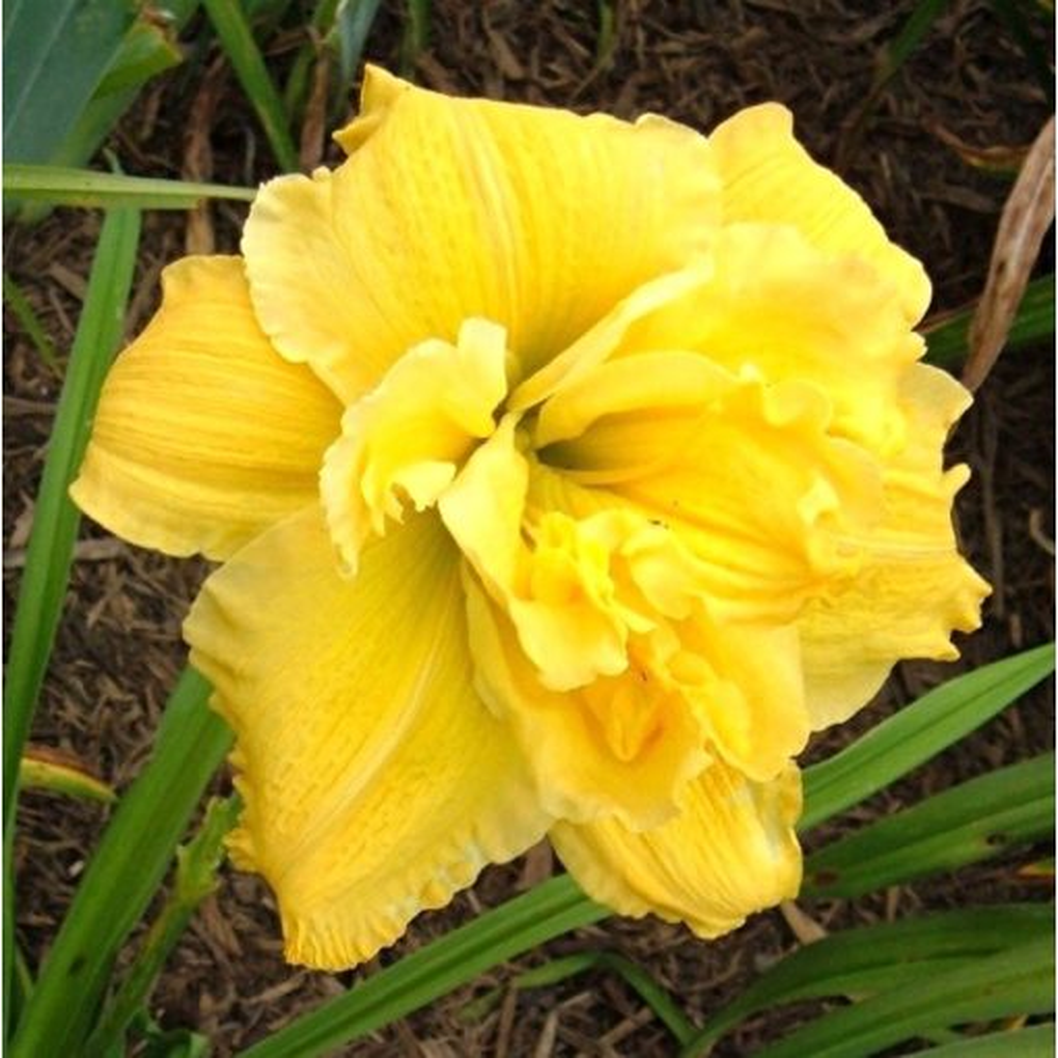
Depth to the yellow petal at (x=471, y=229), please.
approx. 0.323 m
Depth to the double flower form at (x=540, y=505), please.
approx. 0.330 m
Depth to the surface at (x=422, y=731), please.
approx. 0.336 m
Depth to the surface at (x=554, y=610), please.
approx. 0.311 m
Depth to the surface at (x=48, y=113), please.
approx. 0.421 m
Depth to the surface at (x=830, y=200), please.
approx. 0.351 m
